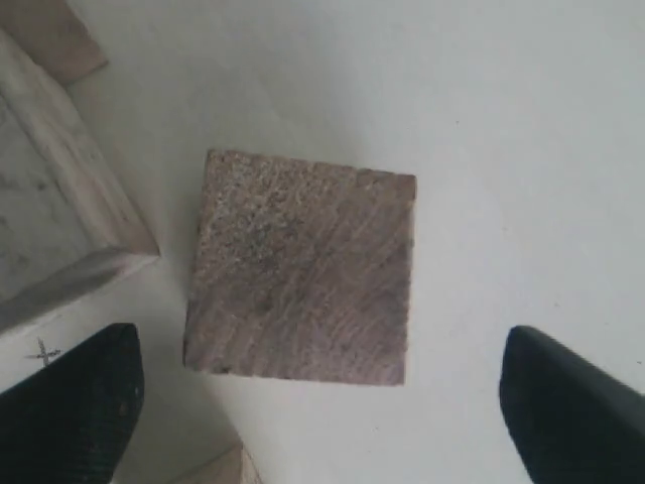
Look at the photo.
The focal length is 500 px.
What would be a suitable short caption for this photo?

A brown, square-faced block sits on a pale surface between two dark gripper fingers.

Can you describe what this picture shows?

A close view from above shows a brownish block with a grainy square face on a whitish surface, with parts of other wooden-looking pieces at the left and bottom and dark gripper tips in the lower corners.

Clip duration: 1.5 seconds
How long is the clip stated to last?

1.5 seconds

What's nearer the camera in this picture, the point seen at (303, 266) or the spot at pixel (414, 160)?

the point seen at (303, 266)

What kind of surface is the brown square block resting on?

A pale, whitish surface

Checking: how far is the spot at pixel (269, 81) from my camera right now?

0.164 metres

Tell me the distance from the viewpoint to the spot at pixel (420, 412).

0.159 metres

Which lies at a shorter distance from the camera: the spot at pixel (489, 384) or the spot at pixel (228, 208)?

the spot at pixel (228, 208)

